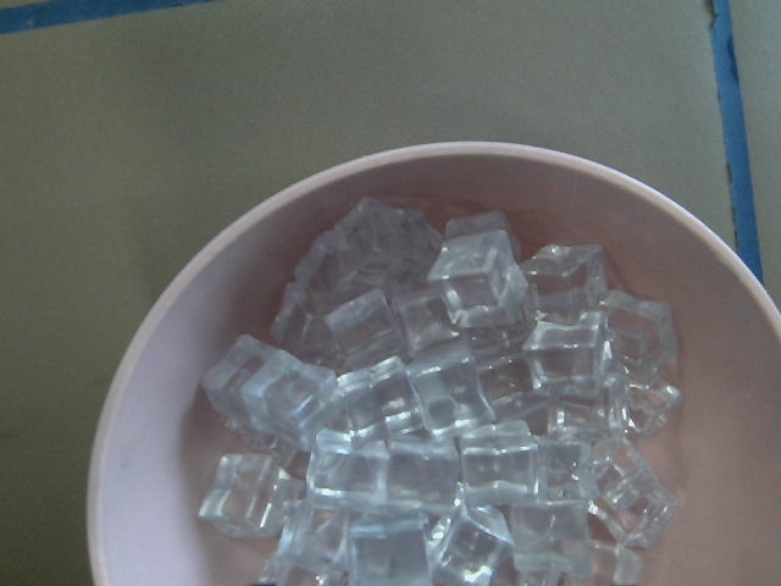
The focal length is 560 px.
In this shot, the vertical image direction of the blue tape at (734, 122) with respect to the ice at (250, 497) is up.
Since the ice won't move, the blue tape must go to the left in the image to meet it.
